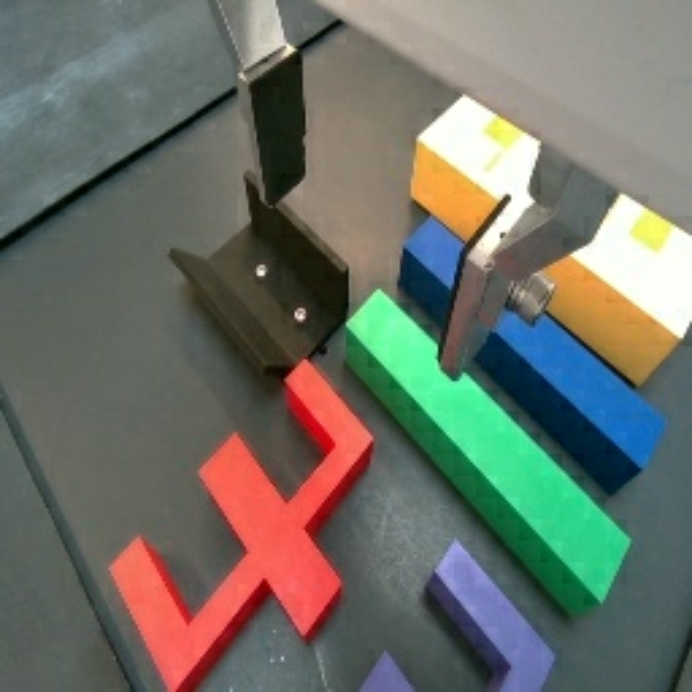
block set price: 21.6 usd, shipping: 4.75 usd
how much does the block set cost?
21.6 usd
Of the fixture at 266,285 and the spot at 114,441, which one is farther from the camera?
the fixture at 266,285
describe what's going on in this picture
a gripper is held over a dark surface with several colorful pieces laid out on it. there's a red branching shape, a green bar, a blue bar, an orange block with a white top, and a purple piece partly cut off at the bottom. a black bracket with two screws sits near one of the gripper fingers.
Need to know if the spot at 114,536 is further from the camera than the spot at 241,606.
yep
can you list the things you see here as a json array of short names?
["red branching piece", "green bar", "blue bar", "orange block with a white top and yellow patches", "purple piece", "black angled bracket with two screws", "gripper fingers", "dark work surface"]
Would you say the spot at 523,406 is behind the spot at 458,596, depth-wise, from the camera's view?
yep
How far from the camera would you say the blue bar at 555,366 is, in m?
about 0.291 m
